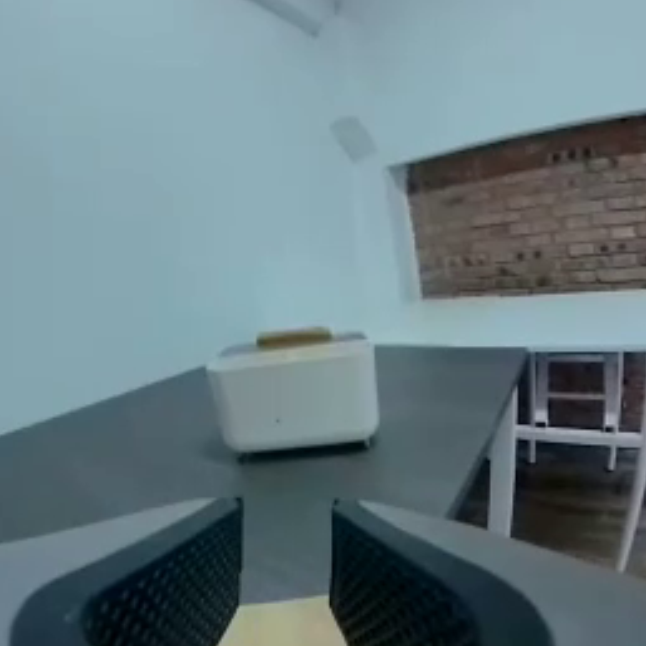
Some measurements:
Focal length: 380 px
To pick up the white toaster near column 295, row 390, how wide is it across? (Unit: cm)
12.7
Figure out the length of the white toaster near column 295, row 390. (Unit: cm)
19.3
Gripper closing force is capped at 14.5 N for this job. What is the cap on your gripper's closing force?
My gripper's closing force is capped at 14.5 N.
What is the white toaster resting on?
The white toaster is resting on a dark grey tabletop.
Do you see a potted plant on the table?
No, there is no potted plant on the table.
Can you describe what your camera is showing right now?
My gripper's two dark textured fingers point toward a white toaster with something brown at its top on a dark grey table, with pale walls, a brick section and white furniture legs beyond.
